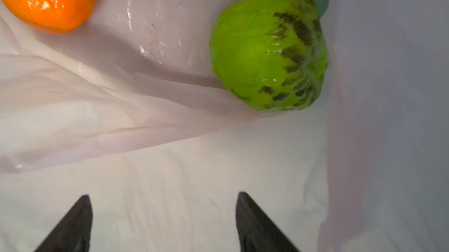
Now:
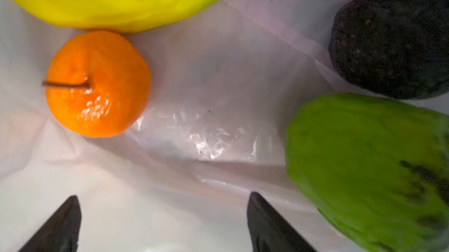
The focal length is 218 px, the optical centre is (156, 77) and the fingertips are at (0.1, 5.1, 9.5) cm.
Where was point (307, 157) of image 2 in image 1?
[221, 37]
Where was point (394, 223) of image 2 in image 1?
[268, 61]
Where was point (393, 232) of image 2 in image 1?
[268, 70]
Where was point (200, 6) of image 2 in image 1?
out of view
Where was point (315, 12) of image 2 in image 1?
out of view
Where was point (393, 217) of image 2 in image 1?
[267, 55]
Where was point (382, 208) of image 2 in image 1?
[260, 51]
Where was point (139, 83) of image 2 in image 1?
out of view
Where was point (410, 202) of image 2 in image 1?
[276, 39]
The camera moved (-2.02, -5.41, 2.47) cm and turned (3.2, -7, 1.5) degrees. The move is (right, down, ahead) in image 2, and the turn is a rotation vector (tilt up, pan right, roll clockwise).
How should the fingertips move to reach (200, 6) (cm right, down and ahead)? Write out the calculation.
Same point in image 1: out of view, so can't triangulate
Estimated depth ≈ 12.6 cm
Right of the camera ≈ 2.6 cm
Down from the camera ≈ -3.8 cm
From the fingertips = (right, down, depth) − fingertips = (2.6, -3.8, 12.6) − (0.1, 5.1, 9.5) = (2.5, -8.9, 3.1) cm
Between the fingers? no
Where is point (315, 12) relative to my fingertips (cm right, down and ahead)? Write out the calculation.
Same point in image 1: out of view, so can't triangulate
Estimated depth ≈ 14.6 cm
Right of the camera ≈ 10.6 cm
Down from the camera ≈ -4.1 cm
From the fingertips = (right, down, depth) − fingertips = (10.6, -4.1, 14.6) − (0.1, 5.1, 9.5) = (10.5, -9.2, 5.1) cm
Between the fingers? no
